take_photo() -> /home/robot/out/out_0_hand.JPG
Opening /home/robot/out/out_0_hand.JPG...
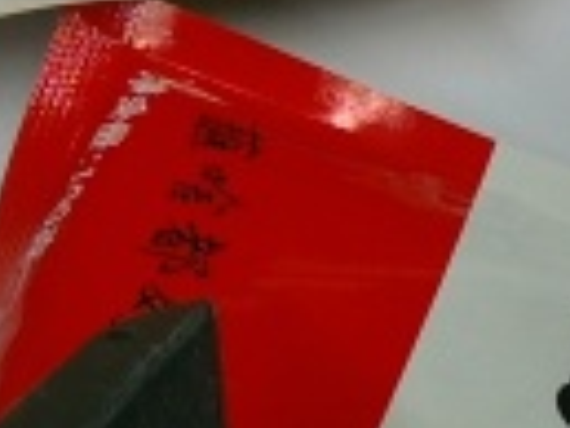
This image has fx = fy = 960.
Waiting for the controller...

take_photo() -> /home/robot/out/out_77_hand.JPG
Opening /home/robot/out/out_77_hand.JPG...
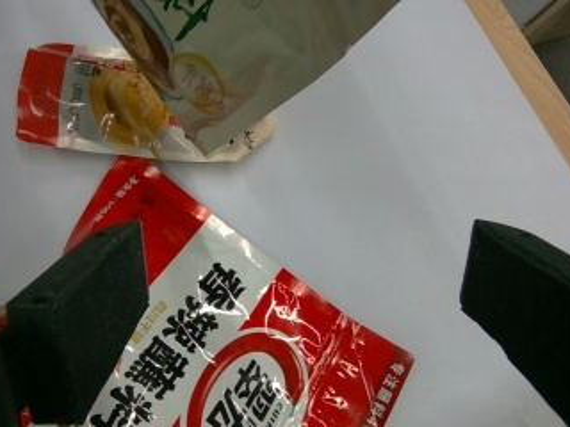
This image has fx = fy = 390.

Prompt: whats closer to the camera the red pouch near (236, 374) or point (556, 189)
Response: red pouch near (236, 374)

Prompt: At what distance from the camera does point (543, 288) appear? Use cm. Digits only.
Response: 7

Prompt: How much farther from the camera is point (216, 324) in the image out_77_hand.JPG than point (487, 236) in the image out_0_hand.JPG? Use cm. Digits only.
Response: 10

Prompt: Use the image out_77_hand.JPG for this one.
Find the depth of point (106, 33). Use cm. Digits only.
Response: 27

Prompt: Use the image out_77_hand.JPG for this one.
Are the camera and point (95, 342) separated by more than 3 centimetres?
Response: yep

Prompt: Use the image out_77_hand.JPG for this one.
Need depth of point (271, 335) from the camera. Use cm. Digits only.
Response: 24

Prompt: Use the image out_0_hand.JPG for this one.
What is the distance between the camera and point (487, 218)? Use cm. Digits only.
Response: 14

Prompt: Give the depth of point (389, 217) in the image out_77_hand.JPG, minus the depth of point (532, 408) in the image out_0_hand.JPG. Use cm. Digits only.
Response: 17

